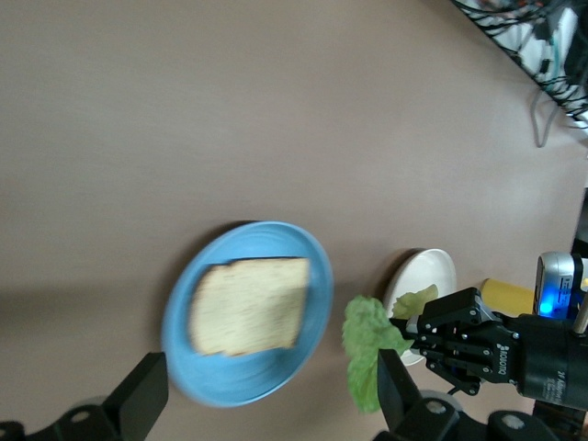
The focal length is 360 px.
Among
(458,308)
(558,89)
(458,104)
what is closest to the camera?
(458,308)

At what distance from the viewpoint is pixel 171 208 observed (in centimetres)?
32.5

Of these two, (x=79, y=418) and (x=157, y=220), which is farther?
(x=157, y=220)

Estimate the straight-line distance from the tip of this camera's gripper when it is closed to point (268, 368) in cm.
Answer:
26.5

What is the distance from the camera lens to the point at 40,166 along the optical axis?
25.8 cm

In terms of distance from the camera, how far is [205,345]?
348 mm

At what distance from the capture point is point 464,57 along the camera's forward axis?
0.596 metres

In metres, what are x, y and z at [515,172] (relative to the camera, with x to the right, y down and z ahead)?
(0.502, -0.120, 0.809)

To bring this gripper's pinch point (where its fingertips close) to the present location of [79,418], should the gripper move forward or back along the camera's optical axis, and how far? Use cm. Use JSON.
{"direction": "back", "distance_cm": 6.3}

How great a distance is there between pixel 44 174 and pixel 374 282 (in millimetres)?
428

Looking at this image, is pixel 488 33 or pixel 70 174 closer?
pixel 70 174

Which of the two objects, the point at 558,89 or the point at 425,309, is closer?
the point at 425,309

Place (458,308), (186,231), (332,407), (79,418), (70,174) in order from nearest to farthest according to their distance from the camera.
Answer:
(79,418)
(70,174)
(186,231)
(458,308)
(332,407)

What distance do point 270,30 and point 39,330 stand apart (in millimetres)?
340

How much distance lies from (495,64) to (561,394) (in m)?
0.591

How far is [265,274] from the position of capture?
38.0cm

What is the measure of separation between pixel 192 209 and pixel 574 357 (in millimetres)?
367

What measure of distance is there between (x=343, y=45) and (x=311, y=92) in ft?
0.251

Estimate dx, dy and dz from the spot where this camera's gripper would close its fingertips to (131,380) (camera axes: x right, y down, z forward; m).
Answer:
(-0.048, -0.007, -0.040)

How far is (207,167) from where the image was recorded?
340 millimetres

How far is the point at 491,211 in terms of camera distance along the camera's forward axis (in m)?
0.757

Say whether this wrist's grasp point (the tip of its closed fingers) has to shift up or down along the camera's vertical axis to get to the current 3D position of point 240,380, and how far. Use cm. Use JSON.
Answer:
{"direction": "down", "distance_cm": 10.7}

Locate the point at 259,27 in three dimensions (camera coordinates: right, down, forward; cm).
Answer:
(-3.7, -19.6, 35.2)

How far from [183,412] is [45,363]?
14.4cm

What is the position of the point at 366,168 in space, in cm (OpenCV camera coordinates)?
(9.4, -7.6, 48.3)

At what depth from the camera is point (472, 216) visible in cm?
70.7

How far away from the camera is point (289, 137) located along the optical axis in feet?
1.299
